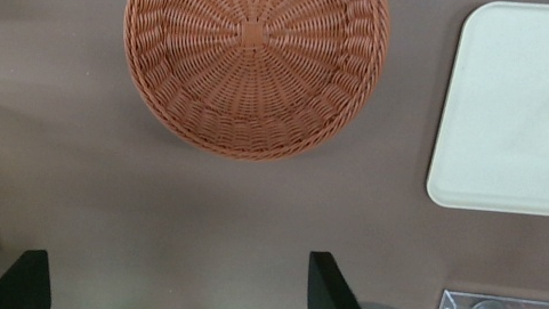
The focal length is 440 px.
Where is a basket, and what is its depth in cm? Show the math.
Pixel: (256, 24)
Edges: (124, 27), (388, 27)
Size in the image = 388 - 124 = 264 px
Actual size ≈ 28.9 cm
Distance = focal length · actual size / size in the image = 440 · 28.9 / 264 = 48.2 cm
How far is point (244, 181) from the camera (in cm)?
61.1
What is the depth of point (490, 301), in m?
0.633
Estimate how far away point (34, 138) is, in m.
0.619
